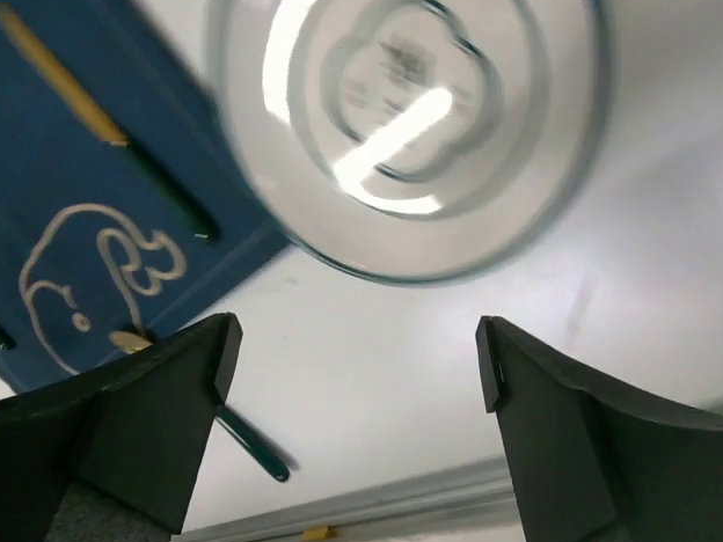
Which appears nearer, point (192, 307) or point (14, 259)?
point (192, 307)

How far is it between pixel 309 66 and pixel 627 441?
20.8 cm

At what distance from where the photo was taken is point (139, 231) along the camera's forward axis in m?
0.32

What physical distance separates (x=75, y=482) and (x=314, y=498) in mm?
350

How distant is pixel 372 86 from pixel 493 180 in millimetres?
71

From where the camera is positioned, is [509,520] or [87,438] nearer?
[87,438]

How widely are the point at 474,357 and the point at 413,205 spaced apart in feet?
0.31

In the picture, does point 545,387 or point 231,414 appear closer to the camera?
point 545,387

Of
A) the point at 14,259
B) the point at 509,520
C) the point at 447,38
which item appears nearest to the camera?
the point at 447,38

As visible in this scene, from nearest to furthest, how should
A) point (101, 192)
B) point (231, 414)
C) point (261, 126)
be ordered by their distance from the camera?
point (261, 126) < point (101, 192) < point (231, 414)

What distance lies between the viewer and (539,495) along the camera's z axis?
0.331 ft

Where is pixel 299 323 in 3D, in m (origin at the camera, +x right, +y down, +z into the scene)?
(-0.041, 0.035, 0.301)

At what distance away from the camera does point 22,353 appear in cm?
47.4

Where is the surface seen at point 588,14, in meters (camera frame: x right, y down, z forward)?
(0.086, -0.097, 0.167)

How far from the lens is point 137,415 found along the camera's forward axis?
0.10 m

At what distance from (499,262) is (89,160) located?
27.5 cm

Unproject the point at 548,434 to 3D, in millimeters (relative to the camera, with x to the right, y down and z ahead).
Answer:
(40, 35, 96)

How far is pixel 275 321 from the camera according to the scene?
1.015 feet

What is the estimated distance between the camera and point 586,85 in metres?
0.18

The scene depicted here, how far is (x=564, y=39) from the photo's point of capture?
0.571ft

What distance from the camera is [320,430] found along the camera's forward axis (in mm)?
343

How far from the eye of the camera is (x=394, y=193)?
232 millimetres

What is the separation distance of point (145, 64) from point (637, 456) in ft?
0.95
